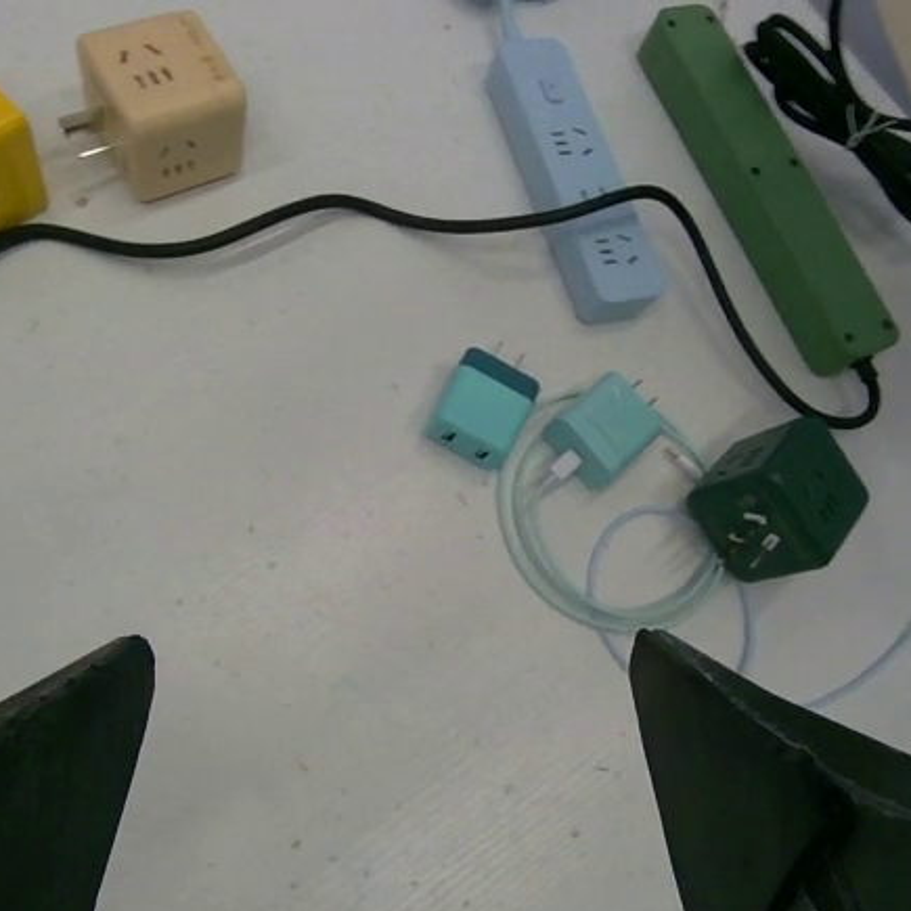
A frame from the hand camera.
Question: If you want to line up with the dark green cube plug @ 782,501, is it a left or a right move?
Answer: I'm going with right.

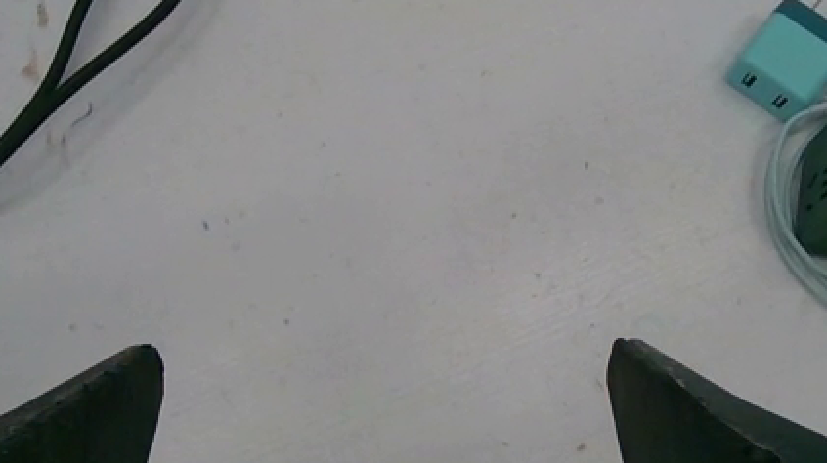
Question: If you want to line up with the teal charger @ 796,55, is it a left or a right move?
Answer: I'm going with right.

